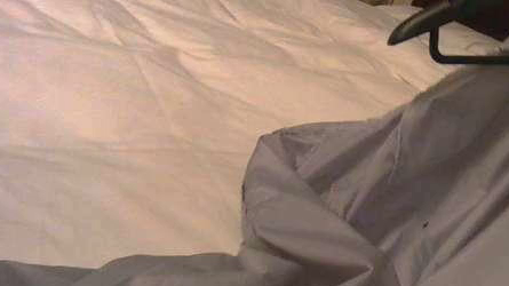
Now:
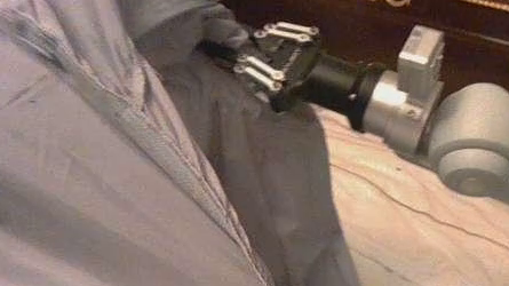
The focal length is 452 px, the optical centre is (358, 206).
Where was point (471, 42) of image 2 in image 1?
out of view
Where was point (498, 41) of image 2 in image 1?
out of view
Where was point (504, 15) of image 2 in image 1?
out of view
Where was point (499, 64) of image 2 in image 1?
out of view
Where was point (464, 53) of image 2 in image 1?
out of view
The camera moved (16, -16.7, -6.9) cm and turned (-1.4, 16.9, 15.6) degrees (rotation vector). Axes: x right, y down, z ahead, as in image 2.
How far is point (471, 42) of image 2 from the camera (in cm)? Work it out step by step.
Same point in image 1: out of view, so can't triangulate
Depth ≈ 148.2 cm
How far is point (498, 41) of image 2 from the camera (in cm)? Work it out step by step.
Same point in image 1: out of view, so can't triangulate
Depth ≈ 144.2 cm
